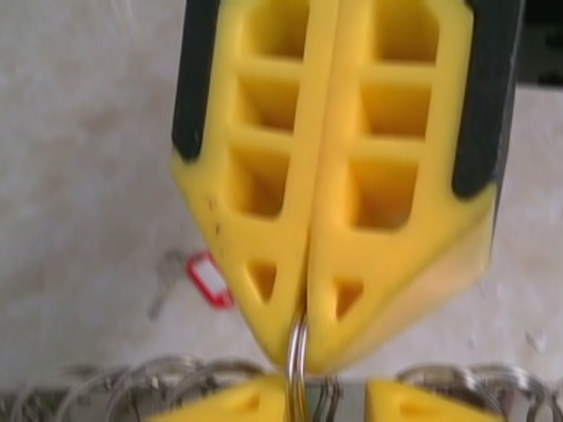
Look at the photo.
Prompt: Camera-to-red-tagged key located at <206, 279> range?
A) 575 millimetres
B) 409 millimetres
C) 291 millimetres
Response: B

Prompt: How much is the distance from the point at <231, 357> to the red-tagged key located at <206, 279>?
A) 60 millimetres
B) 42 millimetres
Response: A

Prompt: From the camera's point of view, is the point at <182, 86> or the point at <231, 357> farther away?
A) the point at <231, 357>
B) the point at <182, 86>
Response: A

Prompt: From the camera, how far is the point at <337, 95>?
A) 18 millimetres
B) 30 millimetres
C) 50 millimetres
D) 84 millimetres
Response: D

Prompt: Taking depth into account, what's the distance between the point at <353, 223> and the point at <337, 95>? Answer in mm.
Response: 19 millimetres

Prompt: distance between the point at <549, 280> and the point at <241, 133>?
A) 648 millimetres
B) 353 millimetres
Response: B

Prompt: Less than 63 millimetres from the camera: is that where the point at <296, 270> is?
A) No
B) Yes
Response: A

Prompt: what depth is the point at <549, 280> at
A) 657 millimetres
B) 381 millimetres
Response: B

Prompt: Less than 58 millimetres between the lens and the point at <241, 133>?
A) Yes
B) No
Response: B

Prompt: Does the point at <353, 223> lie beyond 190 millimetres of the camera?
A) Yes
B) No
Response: B

